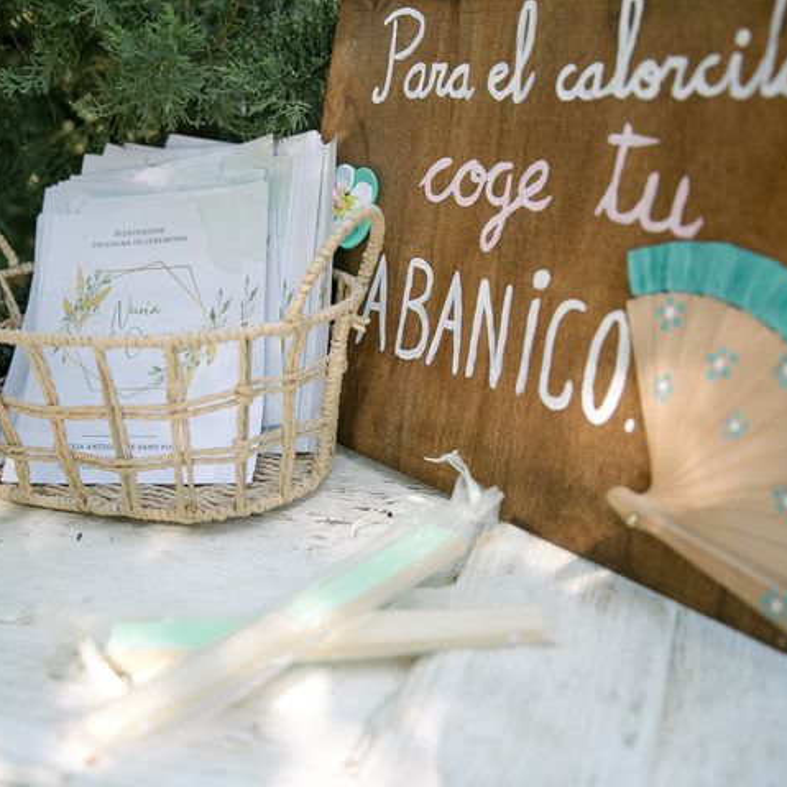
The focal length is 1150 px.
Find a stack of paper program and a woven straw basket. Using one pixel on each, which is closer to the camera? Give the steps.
Stack of paper program: pixel (173, 285), depth ≈ 85.6 cm
Woven straw basket: pixel (178, 411), depth ≈ 75.0 cm
Depths: 75.0 < 85.6
Closer: woven straw basket
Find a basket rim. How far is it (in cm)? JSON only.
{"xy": [115, 342], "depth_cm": 72.2}
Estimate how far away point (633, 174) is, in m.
0.700
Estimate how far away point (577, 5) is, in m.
0.727
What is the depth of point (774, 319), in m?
0.647
